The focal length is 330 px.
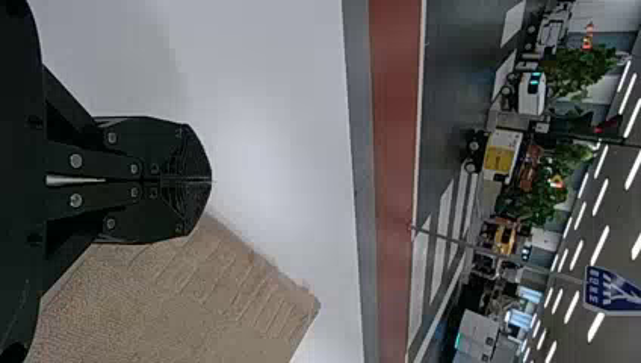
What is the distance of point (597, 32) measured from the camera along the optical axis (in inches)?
393.03

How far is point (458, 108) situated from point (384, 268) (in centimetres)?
229.6

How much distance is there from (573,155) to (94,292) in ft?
43.782

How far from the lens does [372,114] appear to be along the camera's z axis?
2.289 meters

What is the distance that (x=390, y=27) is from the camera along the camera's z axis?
221.6cm

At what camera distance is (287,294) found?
400mm

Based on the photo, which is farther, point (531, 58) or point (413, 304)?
point (531, 58)

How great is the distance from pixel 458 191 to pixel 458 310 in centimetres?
411.7

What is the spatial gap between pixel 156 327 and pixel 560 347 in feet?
33.438

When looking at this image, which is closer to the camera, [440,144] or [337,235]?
[337,235]

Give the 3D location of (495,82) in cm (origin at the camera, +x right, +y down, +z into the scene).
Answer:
(310.1, -173.8, 578.1)

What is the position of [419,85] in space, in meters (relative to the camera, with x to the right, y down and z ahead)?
(0.862, -0.827, 2.851)

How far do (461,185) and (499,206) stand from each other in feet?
16.432

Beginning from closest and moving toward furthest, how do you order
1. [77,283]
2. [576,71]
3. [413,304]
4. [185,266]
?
[77,283] < [185,266] < [413,304] < [576,71]

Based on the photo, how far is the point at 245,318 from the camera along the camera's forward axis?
0.345 meters

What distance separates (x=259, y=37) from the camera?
0.912 feet

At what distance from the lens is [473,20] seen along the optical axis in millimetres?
3828

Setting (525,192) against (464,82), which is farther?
(525,192)

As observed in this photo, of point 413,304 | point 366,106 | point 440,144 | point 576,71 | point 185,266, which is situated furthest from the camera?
point 576,71

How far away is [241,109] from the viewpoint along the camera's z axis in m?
0.280

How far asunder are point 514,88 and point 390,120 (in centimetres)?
535.4

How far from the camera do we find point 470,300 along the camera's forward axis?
318.92 inches

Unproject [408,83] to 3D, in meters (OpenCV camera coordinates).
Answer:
(0.721, -0.786, 2.668)
